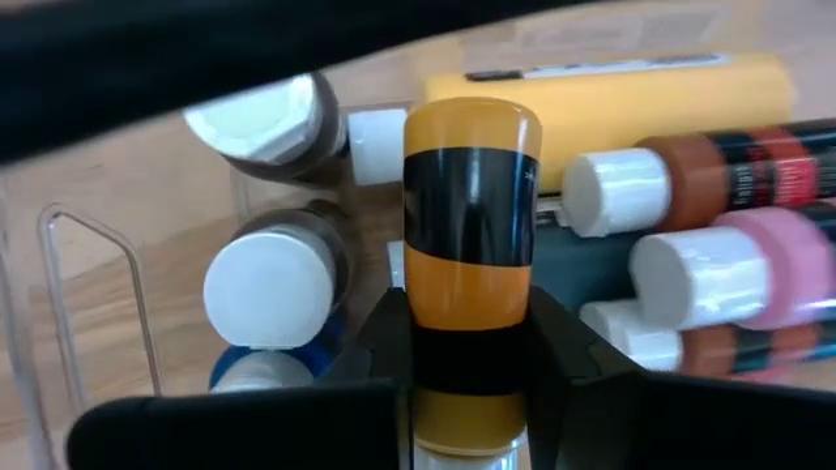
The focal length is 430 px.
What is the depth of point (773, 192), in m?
0.127
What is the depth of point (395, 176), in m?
0.167
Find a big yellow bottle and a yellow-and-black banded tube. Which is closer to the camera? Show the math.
Big yellow bottle: at (608, 103), depth ≈ 14.0 cm
Yellow-and-black banded tube: at (472, 136), depth ≈ 8.3 cm
Comparison: 8.3 < 14.0
Closer to the camera: yellow-and-black banded tube
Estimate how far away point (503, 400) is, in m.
0.086
